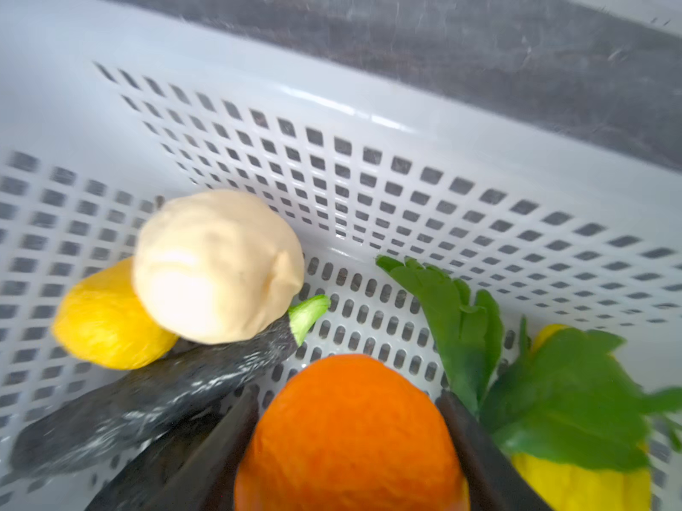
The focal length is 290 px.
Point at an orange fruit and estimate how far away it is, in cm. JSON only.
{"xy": [351, 444], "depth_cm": 6.5}
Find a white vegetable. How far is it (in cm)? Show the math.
Position in the image: (218, 277)
Edges: (162, 208), (269, 324)
Size in the image = sqrt((269 - 162)^2 + (324 - 208)^2) = 158 px
Actual size ≈ 6.6 cm
Depth = focal length * actual size / size in the image = 290 * 6.6 / 158 = 12.1 cm
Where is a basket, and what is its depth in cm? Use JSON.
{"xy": [99, 105], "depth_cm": 13.4}
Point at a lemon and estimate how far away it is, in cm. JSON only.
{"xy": [104, 327], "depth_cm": 13.2}
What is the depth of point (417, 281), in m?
0.16
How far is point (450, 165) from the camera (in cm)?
9.4
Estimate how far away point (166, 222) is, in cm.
12.0
